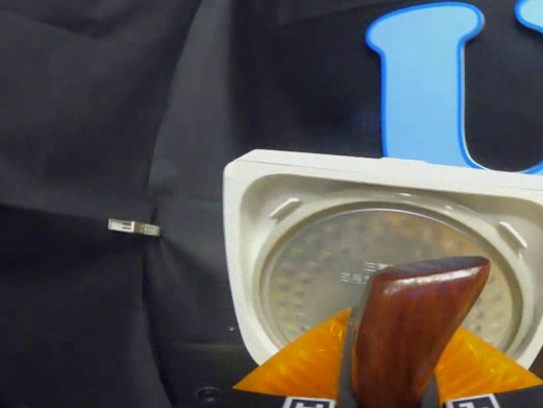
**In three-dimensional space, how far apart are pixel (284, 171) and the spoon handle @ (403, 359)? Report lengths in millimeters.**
~112 mm.

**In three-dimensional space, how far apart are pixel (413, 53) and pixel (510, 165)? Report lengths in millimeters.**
~183 mm.

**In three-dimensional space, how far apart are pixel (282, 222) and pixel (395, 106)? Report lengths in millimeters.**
~250 mm.

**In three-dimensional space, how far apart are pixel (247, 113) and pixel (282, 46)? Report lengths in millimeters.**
~137 mm.

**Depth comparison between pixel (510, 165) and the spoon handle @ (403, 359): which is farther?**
Pixel (510, 165).

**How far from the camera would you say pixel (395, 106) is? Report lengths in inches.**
~13.4 in.

